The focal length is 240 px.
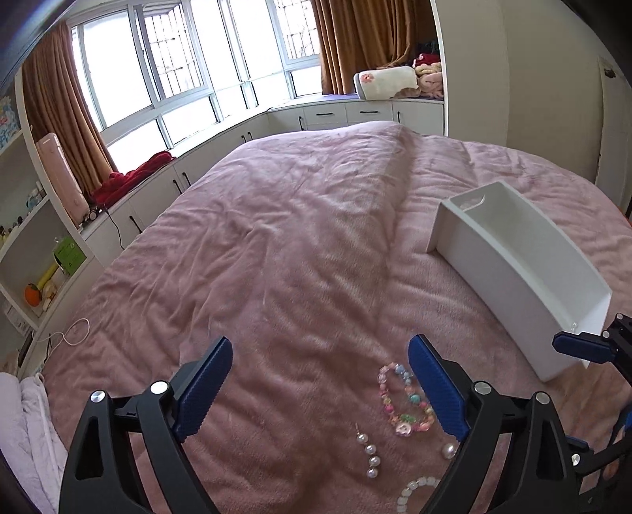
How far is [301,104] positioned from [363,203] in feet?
5.69

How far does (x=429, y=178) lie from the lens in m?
0.51

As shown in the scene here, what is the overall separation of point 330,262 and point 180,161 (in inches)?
53.94

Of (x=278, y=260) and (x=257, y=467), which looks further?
(x=278, y=260)

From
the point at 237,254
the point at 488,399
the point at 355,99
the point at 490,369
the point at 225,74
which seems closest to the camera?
the point at 488,399

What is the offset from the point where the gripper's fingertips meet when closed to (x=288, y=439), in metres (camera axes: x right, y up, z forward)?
(-0.031, -0.138, 0.078)

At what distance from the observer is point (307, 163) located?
2.299 feet

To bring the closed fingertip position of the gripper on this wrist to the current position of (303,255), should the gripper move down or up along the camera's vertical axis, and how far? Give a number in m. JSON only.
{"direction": "up", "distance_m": 0.062}

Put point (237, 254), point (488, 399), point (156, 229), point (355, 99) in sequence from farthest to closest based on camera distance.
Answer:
1. point (355, 99)
2. point (156, 229)
3. point (237, 254)
4. point (488, 399)

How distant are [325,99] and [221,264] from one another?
1.80m

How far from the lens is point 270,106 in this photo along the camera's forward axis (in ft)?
6.29

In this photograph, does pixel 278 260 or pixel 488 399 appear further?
pixel 278 260

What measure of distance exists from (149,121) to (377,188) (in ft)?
6.67

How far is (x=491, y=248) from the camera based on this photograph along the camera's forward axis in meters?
0.24

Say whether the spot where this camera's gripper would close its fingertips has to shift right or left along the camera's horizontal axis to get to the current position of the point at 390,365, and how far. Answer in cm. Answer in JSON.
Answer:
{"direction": "right", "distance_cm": 8.4}

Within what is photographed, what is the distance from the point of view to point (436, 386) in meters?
0.08

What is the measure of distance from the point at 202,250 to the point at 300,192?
0.28 m

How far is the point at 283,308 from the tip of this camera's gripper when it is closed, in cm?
20.1

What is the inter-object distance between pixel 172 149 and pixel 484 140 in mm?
2292

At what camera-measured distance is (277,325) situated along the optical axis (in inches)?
12.10

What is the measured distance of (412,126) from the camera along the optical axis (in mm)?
1418

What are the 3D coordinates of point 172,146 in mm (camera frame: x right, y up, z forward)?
(-1274, 1099, 1625)

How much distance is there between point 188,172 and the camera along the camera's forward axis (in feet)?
4.15

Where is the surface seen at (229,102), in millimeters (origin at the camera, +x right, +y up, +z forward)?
(-982, 1882, 2066)

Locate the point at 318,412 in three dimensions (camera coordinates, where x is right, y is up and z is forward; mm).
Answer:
(0, -150, 229)

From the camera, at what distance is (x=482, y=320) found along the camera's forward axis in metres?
0.28

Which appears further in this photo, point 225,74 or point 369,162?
point 225,74
